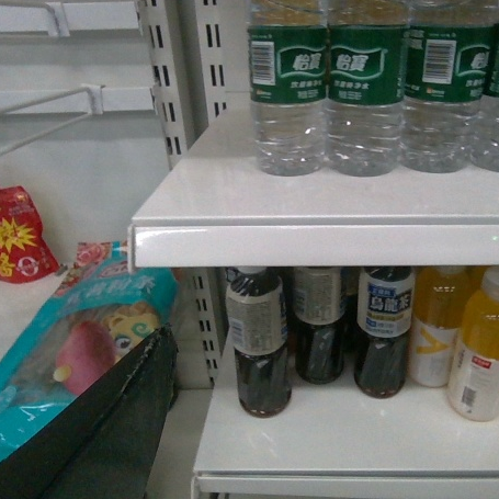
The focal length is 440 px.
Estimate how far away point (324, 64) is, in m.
0.349
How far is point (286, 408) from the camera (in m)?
0.531
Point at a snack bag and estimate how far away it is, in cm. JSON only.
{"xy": [3, 218], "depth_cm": 63.4}
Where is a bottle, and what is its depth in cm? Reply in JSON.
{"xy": [286, 2], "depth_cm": 31.6}
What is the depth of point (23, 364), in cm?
48.8
